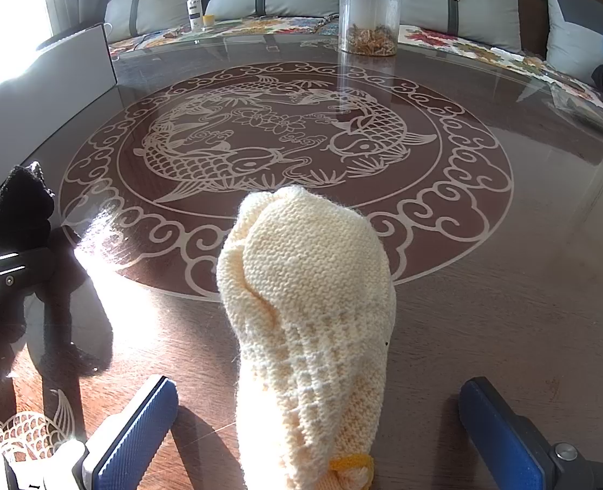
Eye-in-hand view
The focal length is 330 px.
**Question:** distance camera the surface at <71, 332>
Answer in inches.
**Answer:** 5.1

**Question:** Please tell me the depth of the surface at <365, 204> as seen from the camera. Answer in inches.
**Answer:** 7.0

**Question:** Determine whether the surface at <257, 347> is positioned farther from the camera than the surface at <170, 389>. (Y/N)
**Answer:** N.

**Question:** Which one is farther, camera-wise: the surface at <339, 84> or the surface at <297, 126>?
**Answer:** surface at <339, 84>

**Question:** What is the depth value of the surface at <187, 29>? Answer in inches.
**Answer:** 41.0

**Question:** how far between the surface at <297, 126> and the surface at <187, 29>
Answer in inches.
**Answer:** 46.7

